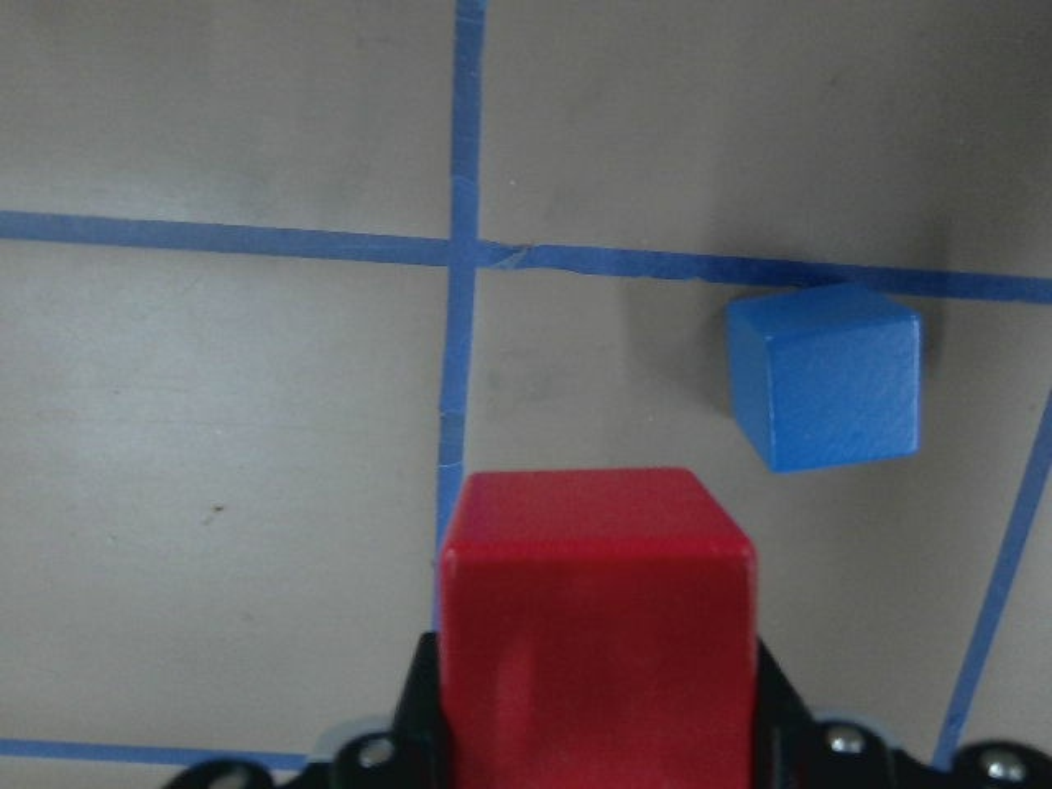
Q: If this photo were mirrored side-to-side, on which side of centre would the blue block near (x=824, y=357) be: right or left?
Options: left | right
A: left
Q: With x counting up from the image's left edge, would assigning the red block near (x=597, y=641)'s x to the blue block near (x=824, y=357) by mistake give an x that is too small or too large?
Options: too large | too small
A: too small
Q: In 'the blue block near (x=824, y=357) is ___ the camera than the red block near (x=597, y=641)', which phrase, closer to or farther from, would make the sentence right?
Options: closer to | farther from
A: farther from
